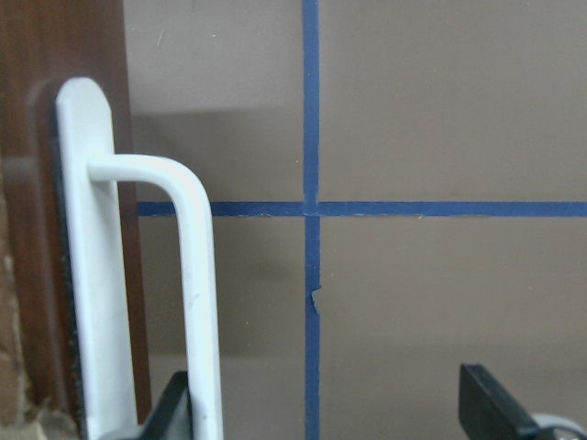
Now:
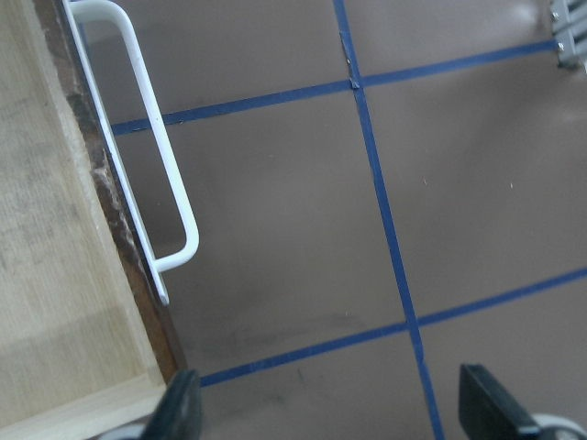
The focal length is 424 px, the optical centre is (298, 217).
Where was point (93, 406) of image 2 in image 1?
out of view
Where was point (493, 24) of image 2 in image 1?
out of view
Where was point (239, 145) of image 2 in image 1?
[490, 265]
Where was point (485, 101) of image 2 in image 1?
out of view
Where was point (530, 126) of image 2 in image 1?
out of view
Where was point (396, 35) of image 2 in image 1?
out of view
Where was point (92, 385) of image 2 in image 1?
out of view
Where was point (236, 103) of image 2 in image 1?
[502, 206]
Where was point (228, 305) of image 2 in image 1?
out of view
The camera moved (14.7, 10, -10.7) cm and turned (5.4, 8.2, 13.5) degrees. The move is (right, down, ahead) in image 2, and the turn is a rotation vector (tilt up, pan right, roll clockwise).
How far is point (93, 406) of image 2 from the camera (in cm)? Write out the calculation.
Same point in image 1: out of view, so can't triangulate
Depth: about 25.7 cm
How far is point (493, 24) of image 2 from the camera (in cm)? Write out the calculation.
Same point in image 1: out of view, so can't triangulate
Depth: about 42.7 cm
